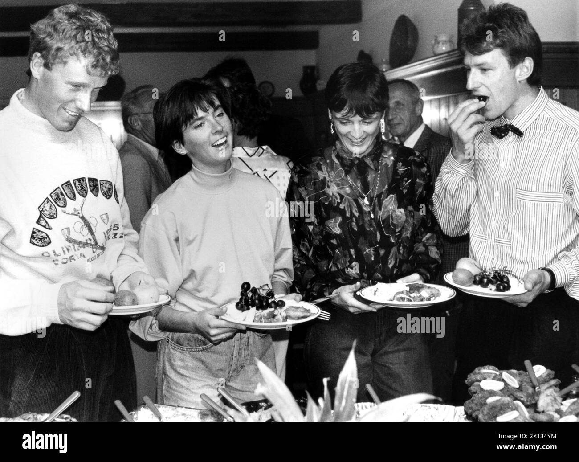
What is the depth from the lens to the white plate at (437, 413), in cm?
216.0
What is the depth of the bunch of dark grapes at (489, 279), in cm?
238.3
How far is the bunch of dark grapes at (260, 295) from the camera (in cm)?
236.7
